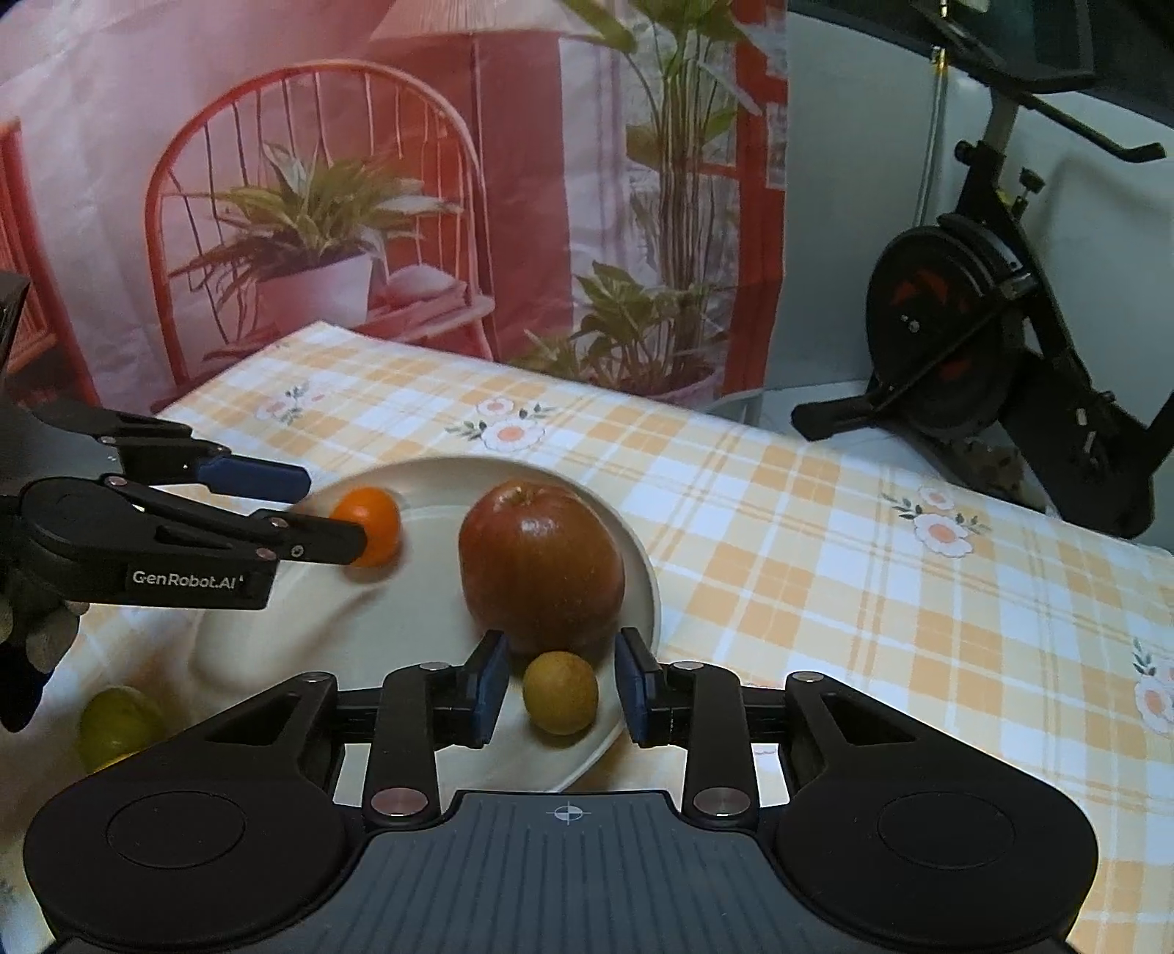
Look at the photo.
(1) The plate seen at <352, 624> from the orange seen at <373, 508>, distance, in centimetres? No need to be exact. Leave out the unit.
Solution: 5
(2) Would a ruler show the apple seen at <540, 561> as wider than 10 cm? Return a boolean.
Solution: false
(3) For the apple seen at <540, 561> and the orange seen at <373, 508>, which is farther from the camera?
Solution: orange
